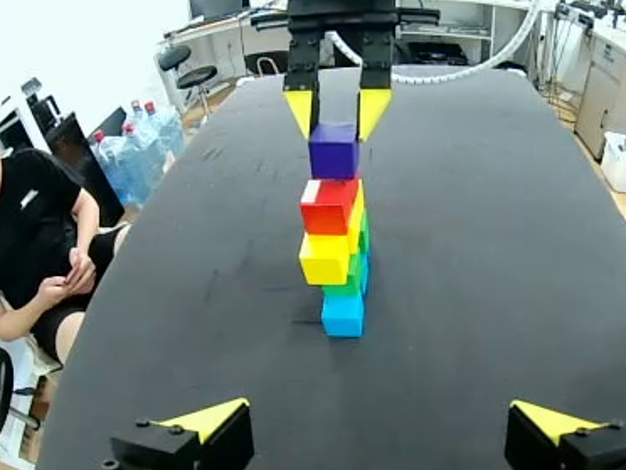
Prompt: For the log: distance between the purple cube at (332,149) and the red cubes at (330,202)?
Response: ~37 millimetres

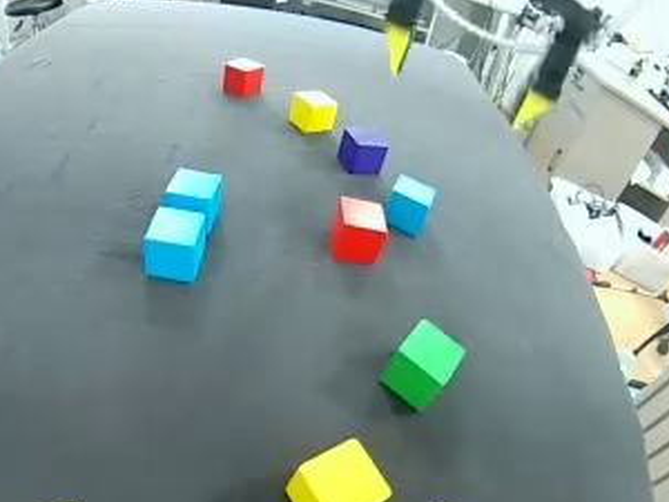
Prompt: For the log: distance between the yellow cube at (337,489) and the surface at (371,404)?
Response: ~72 millimetres

